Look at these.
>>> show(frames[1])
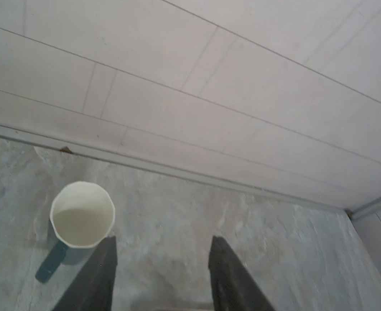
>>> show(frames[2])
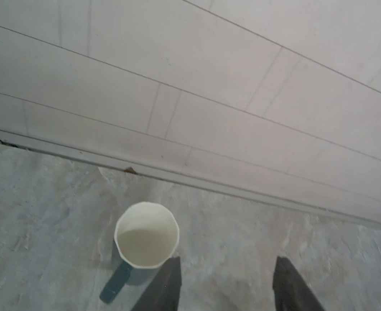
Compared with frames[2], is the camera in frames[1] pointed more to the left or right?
Right

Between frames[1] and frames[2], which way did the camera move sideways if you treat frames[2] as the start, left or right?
Right

